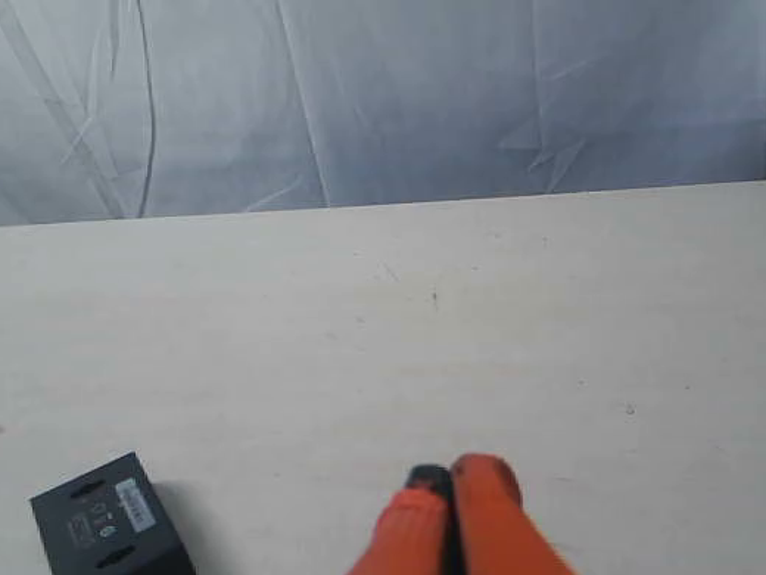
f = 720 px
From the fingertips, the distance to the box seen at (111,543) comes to 272 millimetres.
